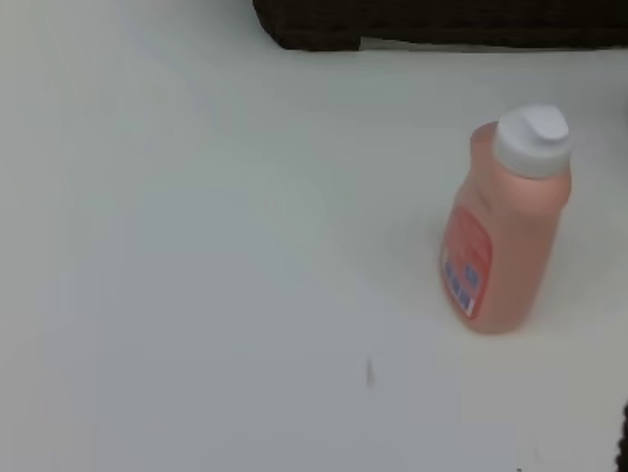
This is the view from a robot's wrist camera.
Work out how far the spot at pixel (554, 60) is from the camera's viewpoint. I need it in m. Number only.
0.563
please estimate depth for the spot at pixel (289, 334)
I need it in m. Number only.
0.443
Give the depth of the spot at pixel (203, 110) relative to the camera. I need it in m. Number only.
0.523
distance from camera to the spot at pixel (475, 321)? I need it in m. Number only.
0.443
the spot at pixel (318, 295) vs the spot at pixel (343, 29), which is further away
spot at pixel (343, 29)
